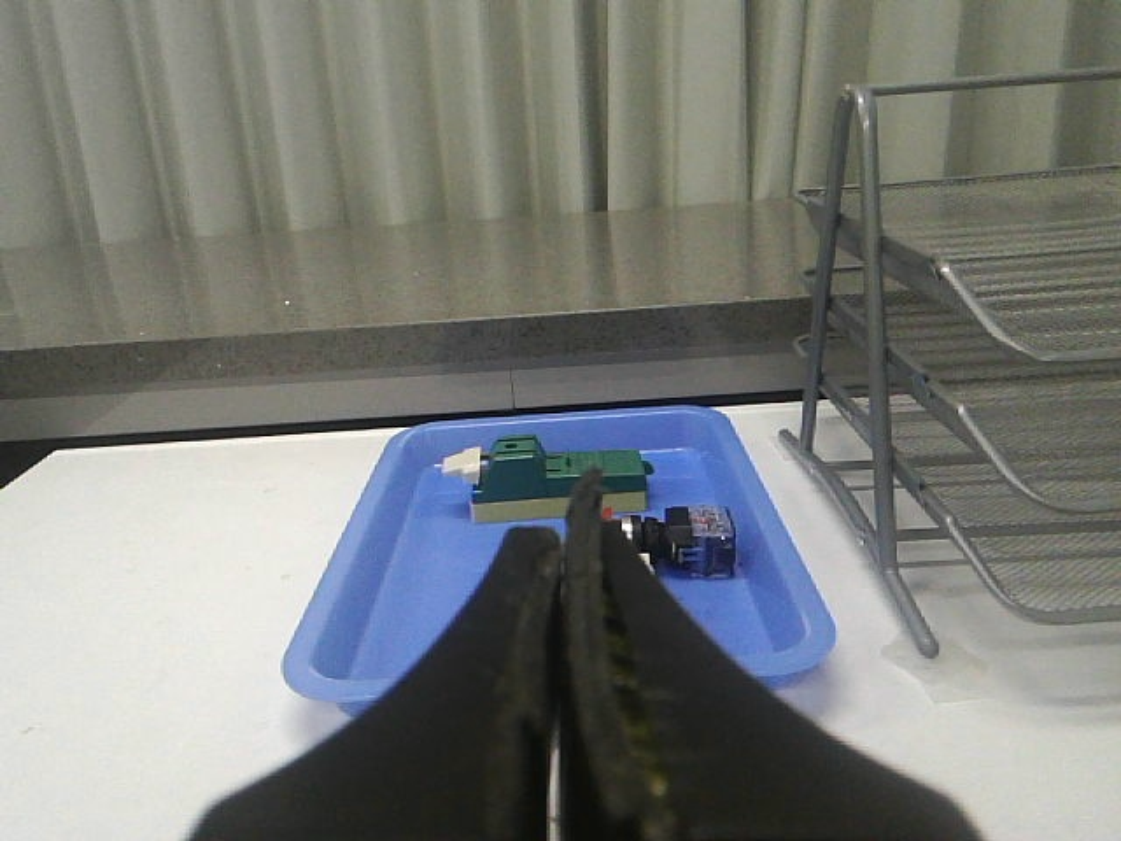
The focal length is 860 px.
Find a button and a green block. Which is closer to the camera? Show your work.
Button: pixel (682, 535), depth ≈ 49.5 cm
Green block: pixel (559, 482), depth ≈ 57.1 cm
Depths: 49.5 < 57.1
Closer: button
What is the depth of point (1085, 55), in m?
1.10
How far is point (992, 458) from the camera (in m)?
0.37
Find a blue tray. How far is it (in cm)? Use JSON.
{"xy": [405, 579], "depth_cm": 52.0}
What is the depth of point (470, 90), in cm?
114.4
